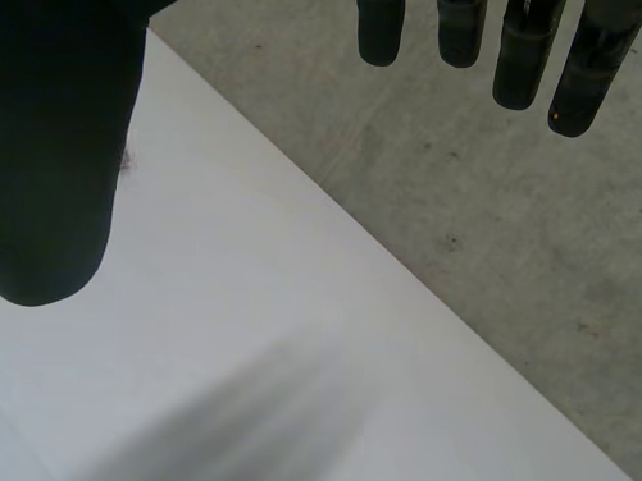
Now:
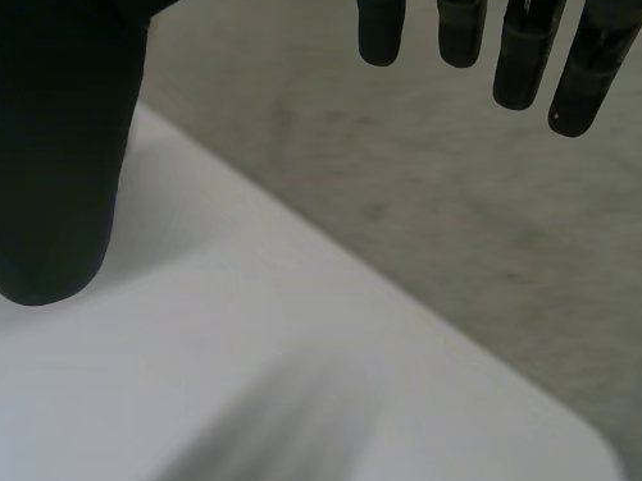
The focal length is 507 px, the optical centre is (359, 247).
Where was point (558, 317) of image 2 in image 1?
[625, 375]
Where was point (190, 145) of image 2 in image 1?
[279, 156]
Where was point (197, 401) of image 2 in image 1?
[281, 411]
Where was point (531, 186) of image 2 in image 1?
[615, 238]
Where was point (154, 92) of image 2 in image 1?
[252, 102]
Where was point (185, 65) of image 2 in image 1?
[284, 80]
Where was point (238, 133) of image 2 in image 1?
[327, 150]
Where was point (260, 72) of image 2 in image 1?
[356, 94]
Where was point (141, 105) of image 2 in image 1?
[238, 113]
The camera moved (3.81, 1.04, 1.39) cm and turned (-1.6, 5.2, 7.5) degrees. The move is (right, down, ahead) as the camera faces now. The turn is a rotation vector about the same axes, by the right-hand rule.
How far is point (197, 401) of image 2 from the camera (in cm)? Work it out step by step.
In image 1: (281, 411)
Lens distortion: small
Corrected for the turn = (281, 411) rotated by (1.6, -5.2, -7.5) degrees = (256, 410)
Shift in x = 256 - 197 = 59 px
Pixels from centre = 256 - 359 = -103 px
Depth = (focal length · move right - pixels from centre · move ahead) / shift = (507 · 3.81 - (-103) · 1.39) / 59 = (1931.67 - (-143.17)) / 59 = 2074.84 / 59 = 35.2 cm
